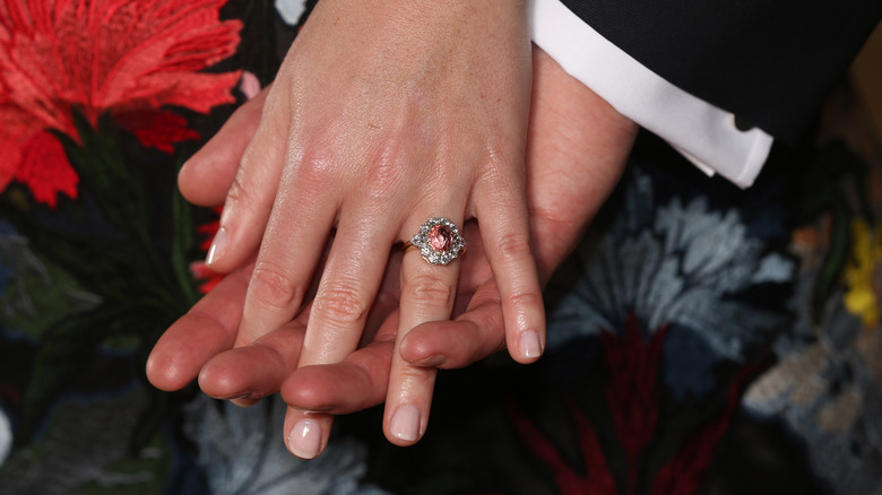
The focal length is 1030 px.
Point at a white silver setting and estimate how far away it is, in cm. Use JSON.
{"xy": [432, 244], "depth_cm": 30.0}
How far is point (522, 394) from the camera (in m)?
0.34
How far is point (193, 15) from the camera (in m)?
0.33
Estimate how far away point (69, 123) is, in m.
0.33
